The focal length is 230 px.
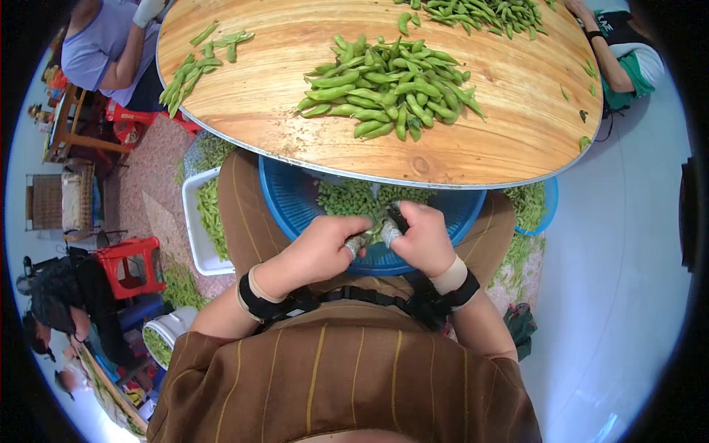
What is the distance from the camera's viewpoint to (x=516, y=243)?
0.963 metres

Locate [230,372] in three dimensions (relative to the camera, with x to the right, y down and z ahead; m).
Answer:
(-0.103, 0.133, 0.139)

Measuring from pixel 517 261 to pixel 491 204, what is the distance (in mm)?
907

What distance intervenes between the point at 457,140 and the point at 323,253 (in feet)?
0.657

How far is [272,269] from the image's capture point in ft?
0.787

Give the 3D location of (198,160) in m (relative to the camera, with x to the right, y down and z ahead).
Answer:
(-0.825, -0.296, 0.999)

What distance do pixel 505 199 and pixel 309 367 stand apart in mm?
424

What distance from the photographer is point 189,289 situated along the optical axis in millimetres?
1026

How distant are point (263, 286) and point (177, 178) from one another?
121.4 centimetres

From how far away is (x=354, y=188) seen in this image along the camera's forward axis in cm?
49.6

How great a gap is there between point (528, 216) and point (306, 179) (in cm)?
94.3

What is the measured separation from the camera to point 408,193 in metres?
0.491

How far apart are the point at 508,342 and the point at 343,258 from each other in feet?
0.949

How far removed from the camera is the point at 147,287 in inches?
37.07

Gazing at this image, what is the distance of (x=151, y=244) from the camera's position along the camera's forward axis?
0.952m

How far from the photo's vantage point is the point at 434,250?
10.36 inches

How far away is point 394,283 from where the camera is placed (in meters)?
0.365

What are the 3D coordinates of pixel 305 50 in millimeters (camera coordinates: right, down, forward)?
(-59, -211, 232)

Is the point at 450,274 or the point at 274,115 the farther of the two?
the point at 450,274
